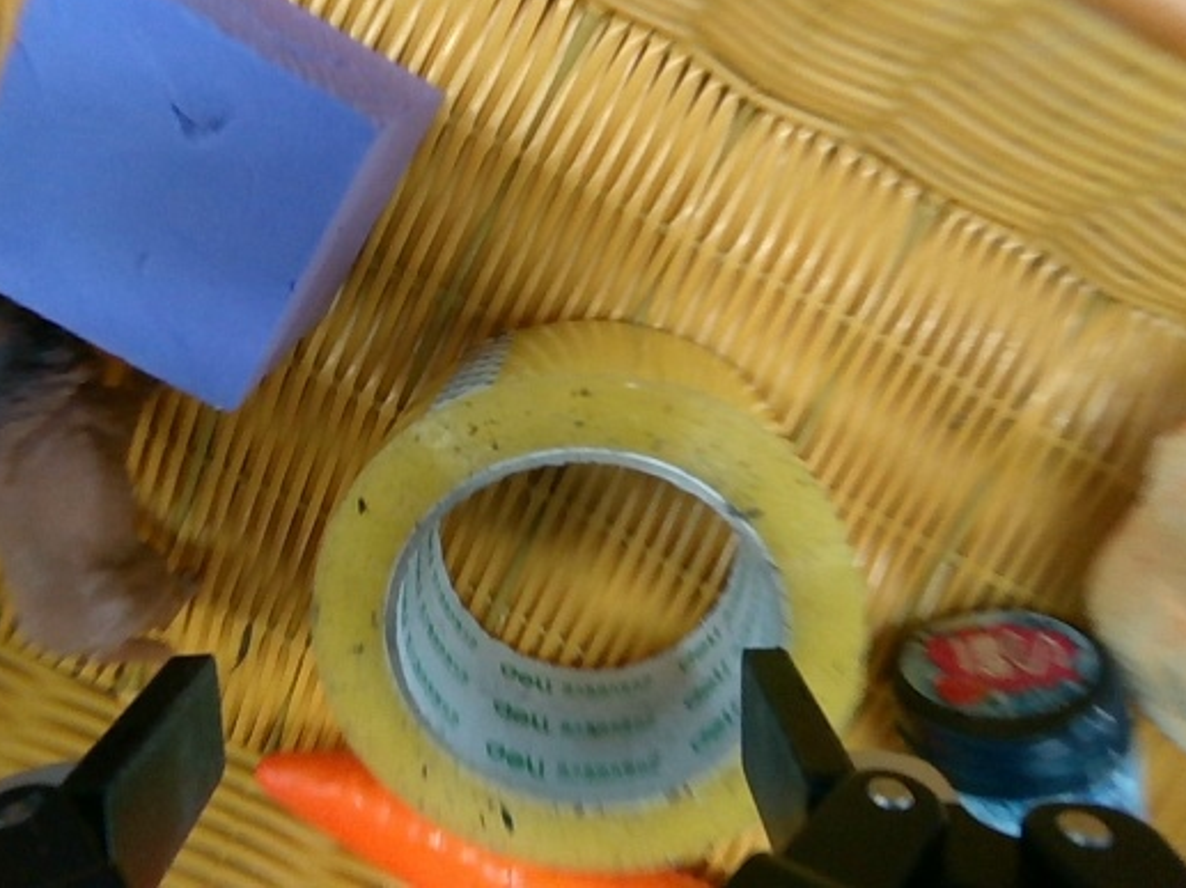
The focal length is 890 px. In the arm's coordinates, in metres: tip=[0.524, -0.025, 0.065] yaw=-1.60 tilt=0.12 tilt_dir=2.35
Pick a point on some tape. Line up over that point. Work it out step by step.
Tape: at (588, 600)
Spot straight below the gripper: (514, 540)
Gap right in the image ~ 0.017 m
Gap up in the image ~ -0.015 m
Image right, in the arm's axes = (cos(yaw), sin(yaw)) = (cos(-1.60), sin(-1.60)) = (-0.029, -1.000)
Image up, in the arm's axes = (-sin(yaw), cos(yaw)) = (1.000, -0.029)
Move = gap right * image right + gap up * image up = 0.017 * (-0.029, -1.000) + (-0.015) * (1.000, -0.029) = (-0.015, -0.017) m
Goal = tip + move = (0.524, -0.025) + (-0.015, -0.017) = (0.509, -0.042) m
Distance to move = sqrt((-0.015)**2 + (-0.017)**2) = 0.023 m
Already lined up (within 0.02 m)? 0.023 >= 0.02, so no
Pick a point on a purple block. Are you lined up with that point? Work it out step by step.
Purple block: at (182, 166)
Spot straight below the gripper: (514, 540)
Gap right in the image ~ -0.047 m
Gap up in the image ~ 0.091 m
Image right, in the arm's axes = (cos(yaw), sin(yaw)) = (cos(-1.60), sin(-1.60)) = (-0.029, -1.000)
Image up, in the arm's axes = (-sin(yaw), cos(yaw)) = (1.000, -0.029)
Move = gap right * image right + gap up * image up = -0.047 * (-0.029, -1.000) + 0.091 * (1.000, -0.029) = (0.092, 0.044) m
Goal = tip + move = (0.524, -0.025) + (0.092, 0.044) = (0.616, 0.019) m
Distance to move = sqrt(0.092**2 + 0.044**2) = 0.102 m
Lined up (within 0.02 m)? 0.102 >= 0.02, so no
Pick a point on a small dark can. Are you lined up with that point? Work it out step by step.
Small dark can: at (1008, 694)
Spot straight below the gripper: (514, 540)
Gap right in the image ~ 0.109 m
Gap up in the image ~ -0.023 m
Image right, in the arm's axes = (cos(yaw), sin(yaw)) = (cos(-1.60), sin(-1.60)) = (-0.029, -1.000)
Image up, in the arm's axes = (-sin(yaw), cos(yaw)) = (1.000, -0.029)
Move = gap right * image right + gap up * image up = 0.109 * (-0.029, -1.000) + (-0.023) * (1.000, -0.029) = (-0.026, -0.108) m
Goal = tip + move = (0.524, -0.025) + (-0.026, -0.108) = (0.498, -0.133) m
Distance to move = sqrt((-0.026)**2 + (-0.108)**2) = 0.111 m
Lined up (within 0.02 m)? 0.111 >= 0.02, so no
